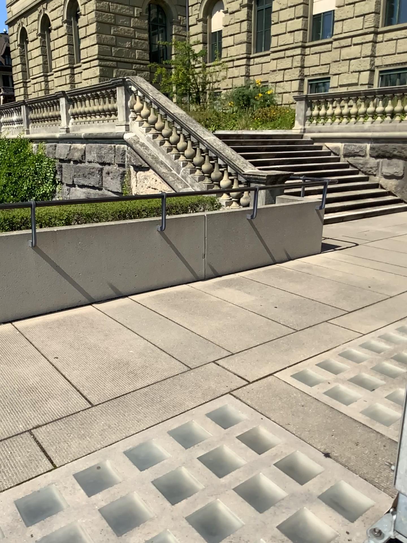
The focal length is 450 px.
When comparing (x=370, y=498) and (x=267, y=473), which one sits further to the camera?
(x=267, y=473)

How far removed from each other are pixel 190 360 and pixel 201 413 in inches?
27.9

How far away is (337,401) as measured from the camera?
2.78 metres

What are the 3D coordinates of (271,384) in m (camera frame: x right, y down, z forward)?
(0.46, 0.79, 2.98)

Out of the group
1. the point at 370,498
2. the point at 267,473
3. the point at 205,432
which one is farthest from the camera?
the point at 205,432

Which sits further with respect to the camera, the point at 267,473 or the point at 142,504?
the point at 267,473

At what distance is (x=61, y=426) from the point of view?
8.19 feet

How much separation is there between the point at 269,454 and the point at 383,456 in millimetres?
587

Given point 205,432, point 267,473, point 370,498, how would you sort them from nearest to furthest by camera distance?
point 370,498
point 267,473
point 205,432

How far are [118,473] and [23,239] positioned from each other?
95.7 inches

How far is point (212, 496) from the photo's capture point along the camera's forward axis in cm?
201

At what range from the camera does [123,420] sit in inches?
101

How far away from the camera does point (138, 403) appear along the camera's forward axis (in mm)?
2736

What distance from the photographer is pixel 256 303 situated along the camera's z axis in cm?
446

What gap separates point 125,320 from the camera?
401 cm

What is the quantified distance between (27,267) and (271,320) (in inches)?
87.7

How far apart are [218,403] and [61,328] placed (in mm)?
1709

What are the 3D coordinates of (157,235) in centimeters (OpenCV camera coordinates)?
(-49, -32, 482)

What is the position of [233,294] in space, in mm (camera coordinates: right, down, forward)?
(321, 308, 4711)

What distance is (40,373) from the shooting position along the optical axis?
3066 millimetres

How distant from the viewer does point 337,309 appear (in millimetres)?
4230

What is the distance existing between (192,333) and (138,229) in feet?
4.69
